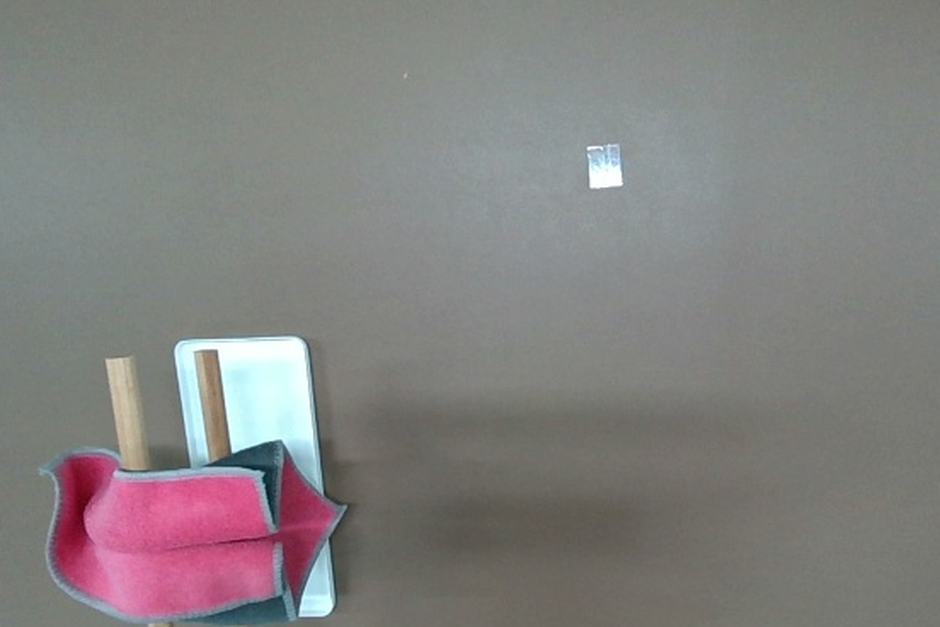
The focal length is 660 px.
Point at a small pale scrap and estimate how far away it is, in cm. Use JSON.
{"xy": [605, 164], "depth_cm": 49.4}
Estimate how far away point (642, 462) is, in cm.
53.8
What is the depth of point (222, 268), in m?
0.519
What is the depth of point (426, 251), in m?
0.511
